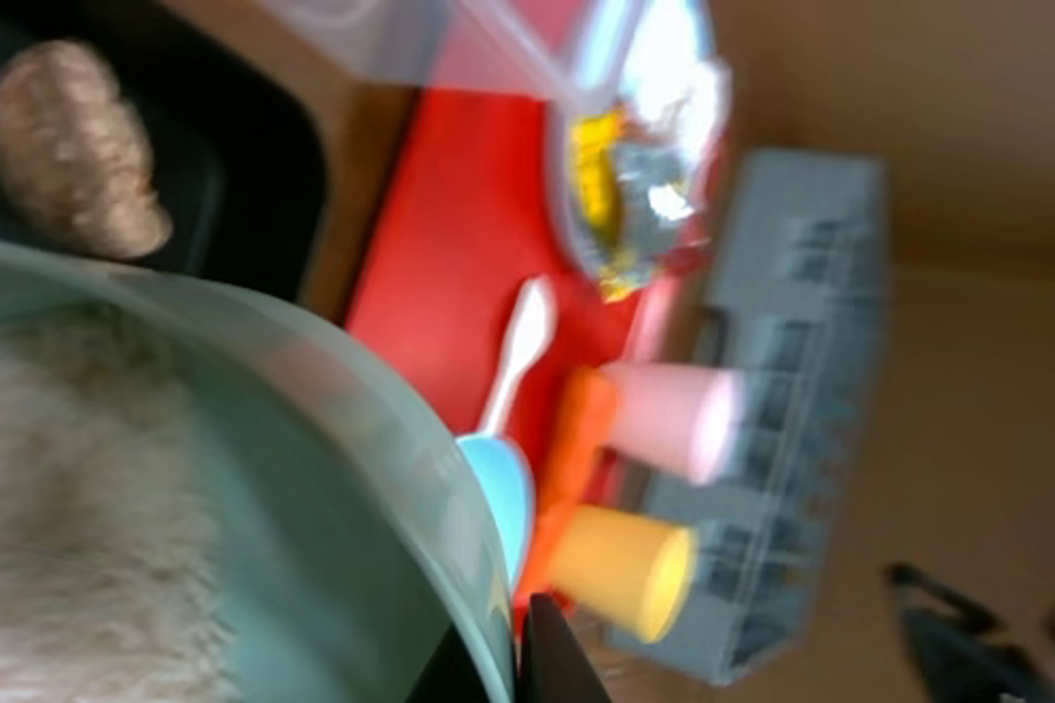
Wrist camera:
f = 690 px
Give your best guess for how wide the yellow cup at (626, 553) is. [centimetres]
9 centimetres.
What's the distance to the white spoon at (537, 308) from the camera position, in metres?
0.37 metres.
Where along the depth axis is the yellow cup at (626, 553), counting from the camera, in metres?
0.42 metres.
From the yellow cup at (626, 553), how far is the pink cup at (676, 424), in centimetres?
8 centimetres.
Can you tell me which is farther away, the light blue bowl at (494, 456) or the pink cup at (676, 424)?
The pink cup.
